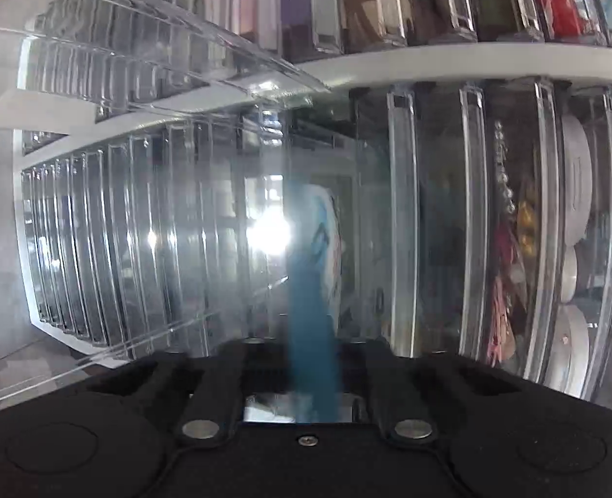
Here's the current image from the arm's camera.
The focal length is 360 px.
Measured from the camera, is point <180, 137> farther than point <497, 137>? Format: JSON Answer: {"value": true}
Of point <479, 46> and point <94, 331>, is the latter farther from the camera? Format: JSON Answer: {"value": true}
What's the length of the vector from point <180, 137> to point <346, 73>? (in meters) Format: JSON Answer: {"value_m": 0.140}
